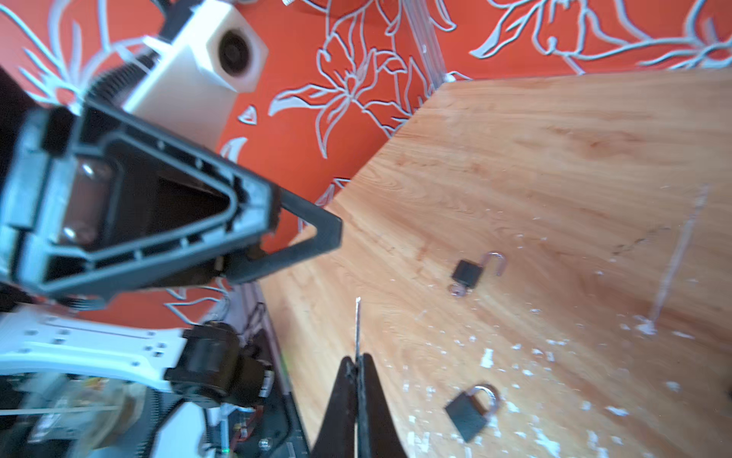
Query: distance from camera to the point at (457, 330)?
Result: 0.320 meters
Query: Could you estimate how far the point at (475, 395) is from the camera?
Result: 0.272 meters
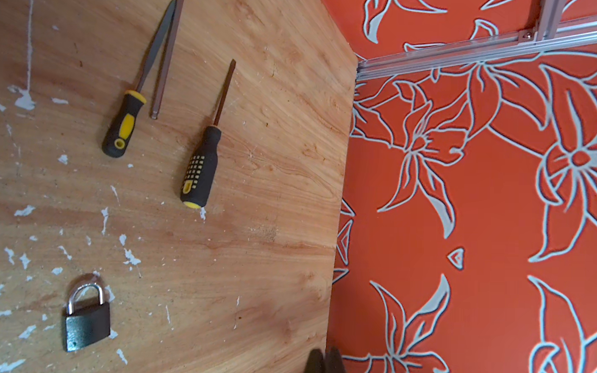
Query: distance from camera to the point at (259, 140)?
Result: 0.441 meters
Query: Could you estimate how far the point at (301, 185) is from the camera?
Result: 0.536 meters
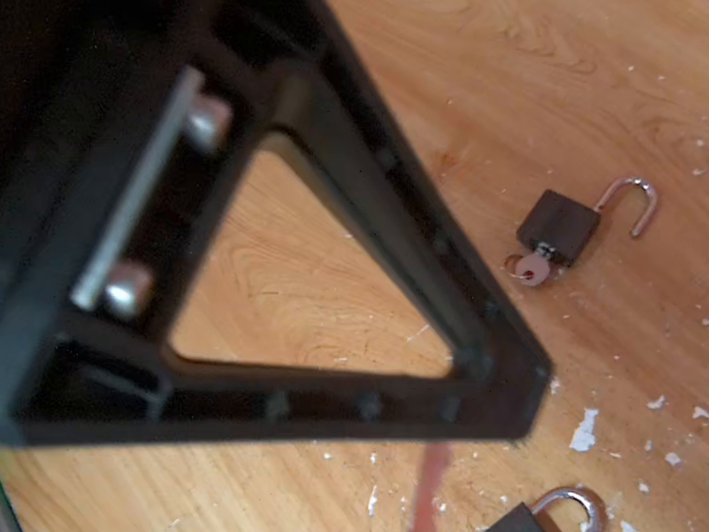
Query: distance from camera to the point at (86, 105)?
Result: 0.077 meters
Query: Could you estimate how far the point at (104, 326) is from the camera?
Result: 0.077 meters
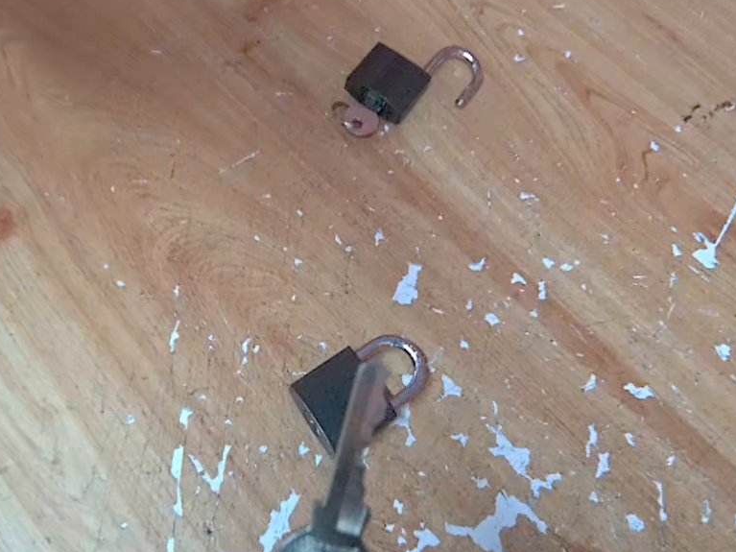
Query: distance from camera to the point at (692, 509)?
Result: 0.256 meters
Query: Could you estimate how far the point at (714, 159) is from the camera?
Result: 0.337 meters
